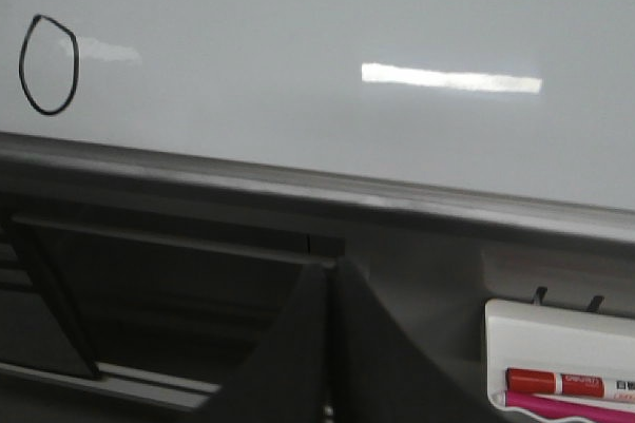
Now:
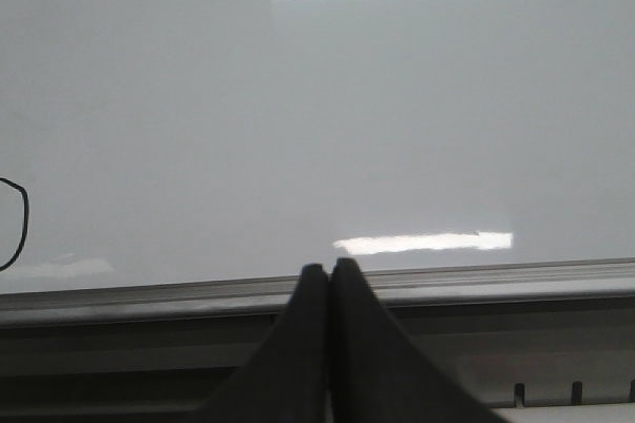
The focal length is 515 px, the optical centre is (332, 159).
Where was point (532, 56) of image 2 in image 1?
out of view
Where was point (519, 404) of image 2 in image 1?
[536, 301]
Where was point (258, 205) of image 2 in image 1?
[320, 95]
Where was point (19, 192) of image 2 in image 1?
[66, 35]
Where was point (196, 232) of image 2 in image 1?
[252, 112]
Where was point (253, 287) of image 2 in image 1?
[305, 177]
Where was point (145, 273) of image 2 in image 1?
[197, 143]
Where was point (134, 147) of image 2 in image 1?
[189, 5]
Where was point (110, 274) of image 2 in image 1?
[162, 138]
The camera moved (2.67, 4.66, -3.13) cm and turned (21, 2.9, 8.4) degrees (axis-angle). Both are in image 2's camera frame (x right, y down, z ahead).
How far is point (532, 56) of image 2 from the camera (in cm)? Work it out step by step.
In image 1: out of view, so can't triangulate
Estimated depth: about 31.5 cm
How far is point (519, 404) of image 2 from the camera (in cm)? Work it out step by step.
In image 1: (536, 301)
Lens distortion: small
Without the rotation = (536, 301) rotated by (-21, -2.9, -8.4) degrees = (576, 494)
Disparity in y = 494 - 404 = 90 px
Pixels from centre = 494 - 159 = 335 px
Depth = (focal length * move down - pixels from centre * move ahead) / disparity = (515 * 4.66 - 335 * (-3.13)) / 90 = (2399.9 - (-1048.55)) / 90 = 3448.45 / 90 = 38.3 cm
